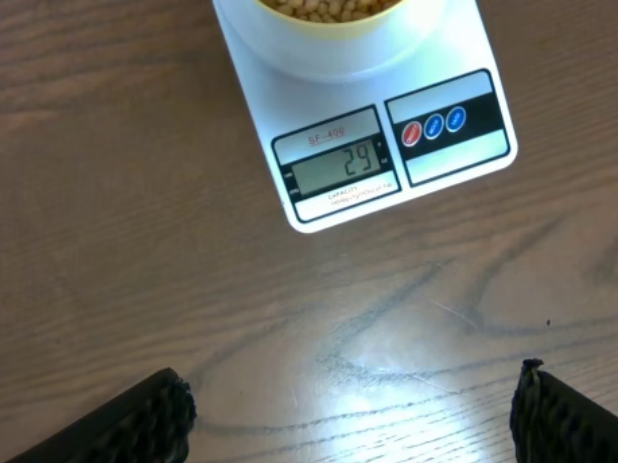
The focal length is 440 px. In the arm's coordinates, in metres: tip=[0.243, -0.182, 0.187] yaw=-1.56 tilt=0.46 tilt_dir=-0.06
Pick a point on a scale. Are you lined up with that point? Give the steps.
Scale: pixel (364, 135)
Where the gripper would land: (343, 294)
Offset right in the image ≈ 0.012 m
Offset up in the image ≈ 0.100 m
Image right, in the arm's axes = (cos(yaw), sin(yaw)) = (cos(-1.56), sin(-1.56)) = (0.011, -1.000)
Image up, in the arm's axes = (-sin(yaw), cos(yaw)) = (1.000, 0.011)
Move = offset right × image right + offset up × image up = 0.012 × (0.011, -1.000) + 0.100 × (1.000, 0.011) = (0.100, -0.011) m
Target = tip + move = (0.243, -0.182) + (0.100, -0.011) = (0.343, -0.193) m
Length of the move = √(0.100² + (-0.011)²) = 0.101 m
Lined up (within 0.02 m)? 0.101 ≥ 0.02, so no
